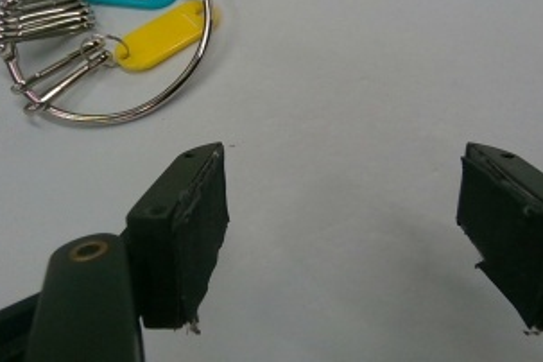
Give the true size of the yellow tag along its longest axis. Answer in a sentence.
Answer: The estimated length of the yellow tag is 42mm.
